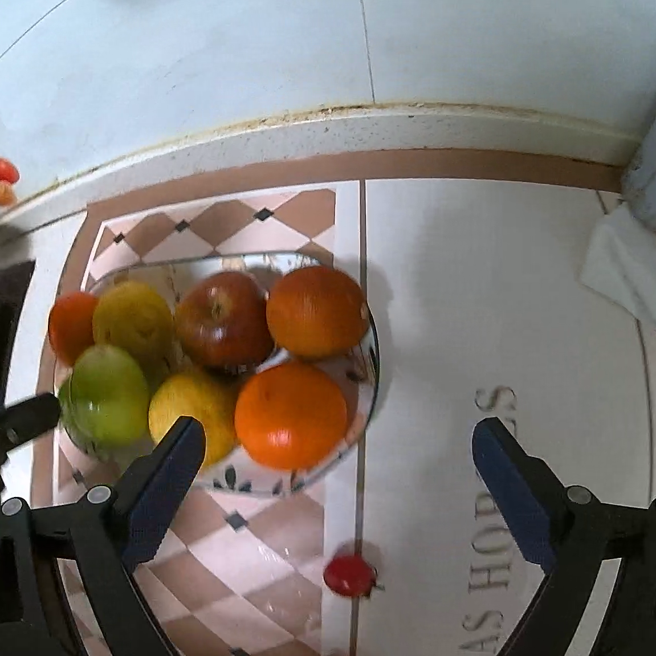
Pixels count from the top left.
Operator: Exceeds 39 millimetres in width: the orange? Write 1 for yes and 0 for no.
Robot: 1
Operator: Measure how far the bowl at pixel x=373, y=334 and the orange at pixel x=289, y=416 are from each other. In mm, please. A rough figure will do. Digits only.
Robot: 70
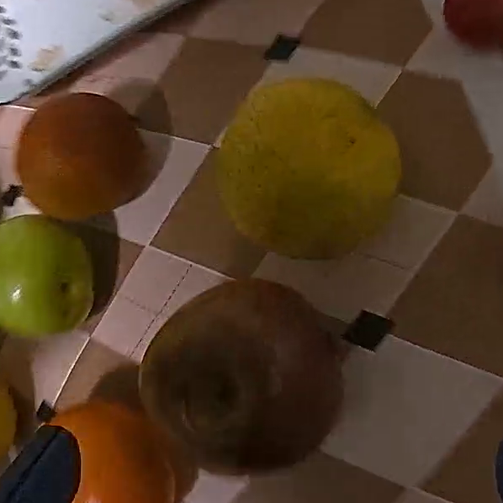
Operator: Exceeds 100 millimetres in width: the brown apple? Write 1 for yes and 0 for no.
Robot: 0
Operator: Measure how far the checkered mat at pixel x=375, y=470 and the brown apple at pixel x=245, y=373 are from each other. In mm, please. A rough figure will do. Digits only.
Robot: 71
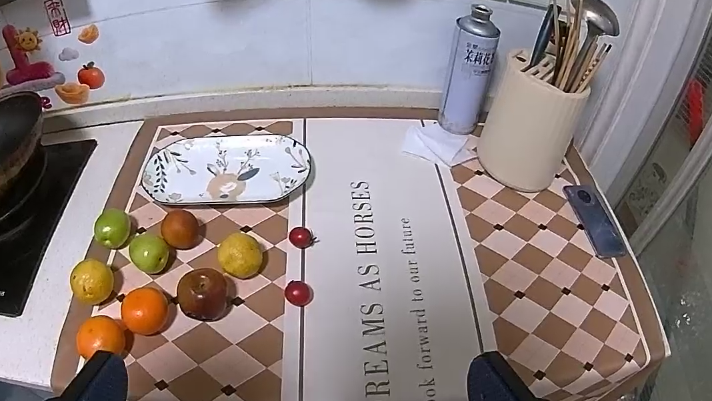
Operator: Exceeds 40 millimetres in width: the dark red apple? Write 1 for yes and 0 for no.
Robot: 1
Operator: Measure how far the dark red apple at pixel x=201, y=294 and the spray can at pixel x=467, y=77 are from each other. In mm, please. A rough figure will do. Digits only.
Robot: 550
